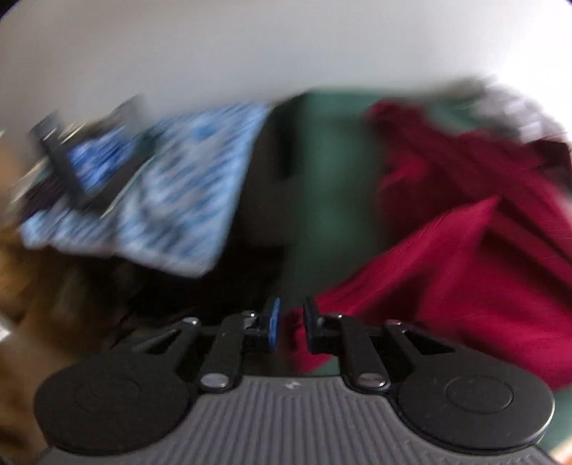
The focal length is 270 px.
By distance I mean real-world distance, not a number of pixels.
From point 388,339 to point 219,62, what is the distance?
703 mm

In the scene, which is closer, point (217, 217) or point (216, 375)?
point (216, 375)

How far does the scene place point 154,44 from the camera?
47.4cm

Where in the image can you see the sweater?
(464, 279)

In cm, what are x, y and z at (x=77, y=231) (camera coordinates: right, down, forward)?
(-38.9, -1.8, 37.1)

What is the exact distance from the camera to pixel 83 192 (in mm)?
406

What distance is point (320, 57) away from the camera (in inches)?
21.57

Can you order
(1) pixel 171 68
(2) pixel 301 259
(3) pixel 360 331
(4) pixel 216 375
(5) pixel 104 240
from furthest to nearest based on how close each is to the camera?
(1) pixel 171 68
(5) pixel 104 240
(2) pixel 301 259
(3) pixel 360 331
(4) pixel 216 375

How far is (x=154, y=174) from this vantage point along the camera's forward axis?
446mm

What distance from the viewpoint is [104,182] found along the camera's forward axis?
0.451m

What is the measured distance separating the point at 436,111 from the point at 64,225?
89.8 cm

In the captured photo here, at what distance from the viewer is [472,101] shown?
0.512 meters

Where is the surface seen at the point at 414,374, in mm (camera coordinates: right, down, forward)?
(33, 36, 60)

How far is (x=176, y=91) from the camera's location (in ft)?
1.940

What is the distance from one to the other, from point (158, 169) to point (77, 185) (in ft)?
0.595

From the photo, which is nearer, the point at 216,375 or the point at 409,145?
the point at 216,375

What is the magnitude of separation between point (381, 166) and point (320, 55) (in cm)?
37.8

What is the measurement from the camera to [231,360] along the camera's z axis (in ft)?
0.229

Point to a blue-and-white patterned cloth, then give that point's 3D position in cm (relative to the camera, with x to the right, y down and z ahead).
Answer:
(171,186), at (-20.5, -9.4, 41.7)
